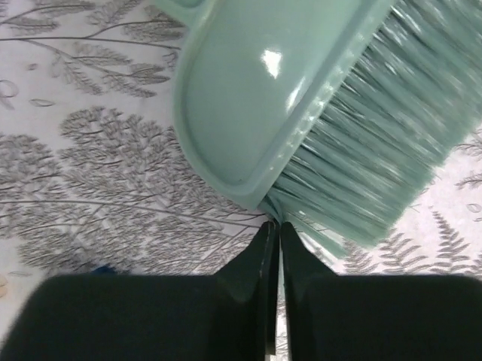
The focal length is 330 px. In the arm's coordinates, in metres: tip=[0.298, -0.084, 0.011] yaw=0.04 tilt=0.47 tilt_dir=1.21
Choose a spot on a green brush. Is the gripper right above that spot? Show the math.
Green brush: at (334, 94)
Where the gripper would land: (277, 222)
Offset right in the picture ~ 0.019 m
Offset up in the picture ~ 0.059 m
Picture right, in the arm's axes = (cos(yaw), sin(yaw)) = (cos(0.04), sin(0.04)) = (0.999, 0.040)
Picture up, in the arm's axes = (-sin(yaw), cos(yaw)) = (-0.040, 0.999)
Move = offset right * picture right + offset up * picture up = 0.019 * (0.999, 0.040) + 0.059 * (-0.040, 0.999) = (0.017, 0.060) m
Goal = tip + move = (0.298, -0.084) + (0.017, 0.060) = (0.315, -0.024) m
Distance to move = sqrt(0.017**2 + 0.060**2) = 0.062 m
Lined up (within 0.02 m)? 0.062 >= 0.02, so no
